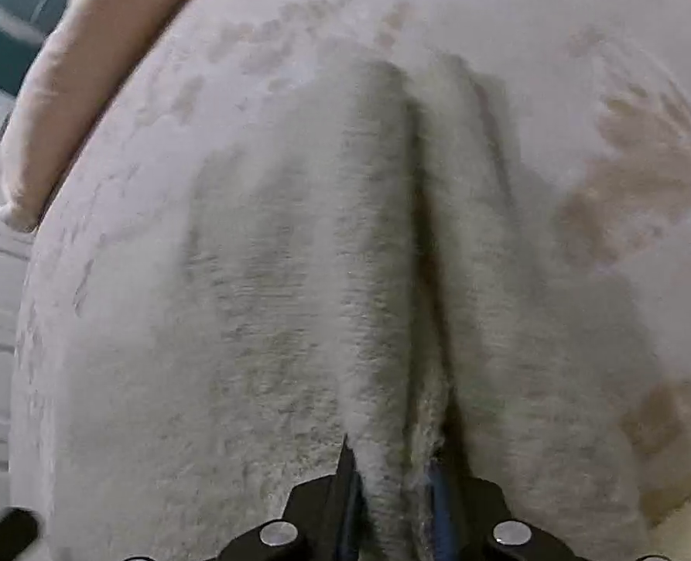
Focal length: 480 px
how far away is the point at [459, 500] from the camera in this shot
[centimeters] 8.2 cm.
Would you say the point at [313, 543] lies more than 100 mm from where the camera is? No.
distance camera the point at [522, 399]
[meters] 0.106 m.
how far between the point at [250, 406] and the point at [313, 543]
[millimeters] 72 mm.
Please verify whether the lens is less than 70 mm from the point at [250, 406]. No.
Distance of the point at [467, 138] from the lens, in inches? 6.0 in.
